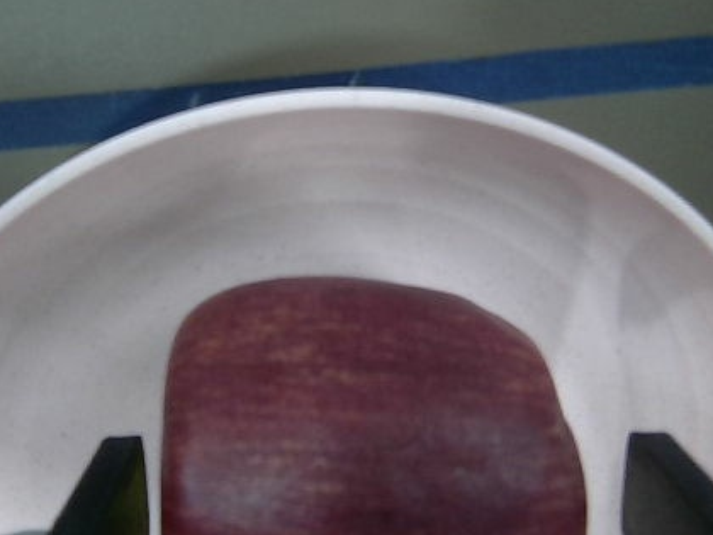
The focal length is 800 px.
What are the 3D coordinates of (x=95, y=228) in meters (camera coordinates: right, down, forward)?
(-0.050, -0.007, 0.149)

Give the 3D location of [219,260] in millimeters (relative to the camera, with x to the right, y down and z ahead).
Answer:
(-29, -1, 166)

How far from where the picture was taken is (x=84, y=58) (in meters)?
0.15

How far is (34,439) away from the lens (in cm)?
17.7

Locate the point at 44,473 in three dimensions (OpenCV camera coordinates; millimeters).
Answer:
(-72, 48, 181)

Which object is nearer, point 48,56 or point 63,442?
point 48,56

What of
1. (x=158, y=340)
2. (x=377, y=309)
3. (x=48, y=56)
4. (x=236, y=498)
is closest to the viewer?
(x=236, y=498)

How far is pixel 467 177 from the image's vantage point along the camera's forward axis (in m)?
0.15

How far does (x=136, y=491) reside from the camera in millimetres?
134

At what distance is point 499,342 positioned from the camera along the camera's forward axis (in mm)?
129

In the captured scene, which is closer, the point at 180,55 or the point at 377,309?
the point at 377,309

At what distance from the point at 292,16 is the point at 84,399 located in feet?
0.31

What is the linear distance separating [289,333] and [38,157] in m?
0.07

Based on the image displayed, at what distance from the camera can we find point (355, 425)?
0.11 meters

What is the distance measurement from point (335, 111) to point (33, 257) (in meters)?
0.06

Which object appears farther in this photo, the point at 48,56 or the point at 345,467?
the point at 48,56

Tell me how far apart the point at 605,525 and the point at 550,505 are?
10.0 centimetres

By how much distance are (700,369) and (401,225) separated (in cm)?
7.1

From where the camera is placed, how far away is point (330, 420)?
0.11 m

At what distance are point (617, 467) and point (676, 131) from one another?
0.08 m

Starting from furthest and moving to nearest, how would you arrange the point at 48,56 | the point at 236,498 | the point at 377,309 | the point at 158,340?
the point at 158,340 → the point at 48,56 → the point at 377,309 → the point at 236,498

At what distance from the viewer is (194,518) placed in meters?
0.11

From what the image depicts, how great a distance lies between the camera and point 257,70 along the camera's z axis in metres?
0.15
